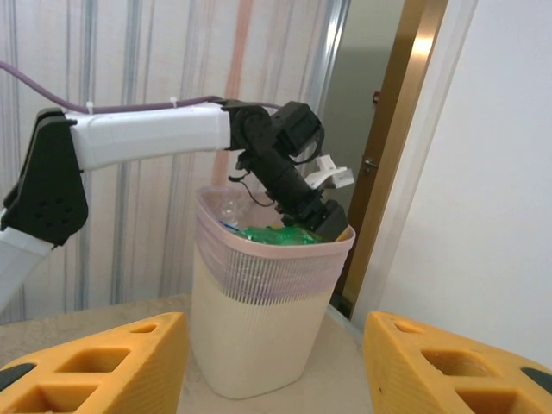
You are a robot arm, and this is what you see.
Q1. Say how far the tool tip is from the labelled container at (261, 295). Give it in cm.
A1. 42.4 cm.

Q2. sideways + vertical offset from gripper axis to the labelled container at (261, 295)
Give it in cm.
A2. Left 2.3 cm, then down 27.5 cm.

